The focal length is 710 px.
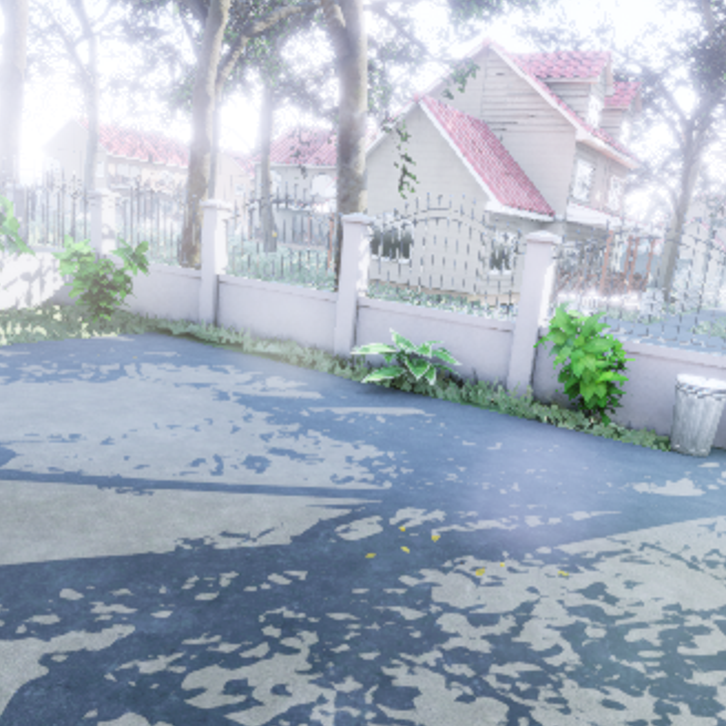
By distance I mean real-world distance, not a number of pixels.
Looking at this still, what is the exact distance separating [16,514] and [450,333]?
24.2 feet

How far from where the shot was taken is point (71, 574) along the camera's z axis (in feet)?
15.4

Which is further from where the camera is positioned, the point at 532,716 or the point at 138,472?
the point at 138,472

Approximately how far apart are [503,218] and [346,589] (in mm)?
21184

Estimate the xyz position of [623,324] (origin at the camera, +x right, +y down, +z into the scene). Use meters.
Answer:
(8.74, -1.25, 23.43)

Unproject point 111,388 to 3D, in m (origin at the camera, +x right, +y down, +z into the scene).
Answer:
(-3.30, 0.36, 9.54)

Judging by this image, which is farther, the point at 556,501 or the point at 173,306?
the point at 173,306

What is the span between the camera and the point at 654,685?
156 inches

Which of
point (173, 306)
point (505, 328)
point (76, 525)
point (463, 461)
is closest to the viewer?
point (76, 525)

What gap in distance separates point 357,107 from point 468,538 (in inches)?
379

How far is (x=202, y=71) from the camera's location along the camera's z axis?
16310 mm

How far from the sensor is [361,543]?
18.1ft

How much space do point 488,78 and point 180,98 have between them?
516 inches

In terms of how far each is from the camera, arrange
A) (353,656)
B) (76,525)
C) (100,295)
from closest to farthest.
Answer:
(353,656) < (76,525) < (100,295)

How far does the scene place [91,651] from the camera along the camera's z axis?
3880mm

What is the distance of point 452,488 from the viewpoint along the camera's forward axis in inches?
273

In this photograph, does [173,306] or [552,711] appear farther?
[173,306]

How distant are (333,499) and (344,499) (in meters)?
0.10

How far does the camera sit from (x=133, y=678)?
368 centimetres

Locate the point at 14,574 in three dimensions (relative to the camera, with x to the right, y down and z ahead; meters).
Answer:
(-2.25, 1.38, 4.63)

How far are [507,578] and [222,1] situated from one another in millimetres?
15180

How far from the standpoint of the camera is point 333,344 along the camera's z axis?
12766mm

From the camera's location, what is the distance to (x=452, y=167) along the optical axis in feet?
78.5
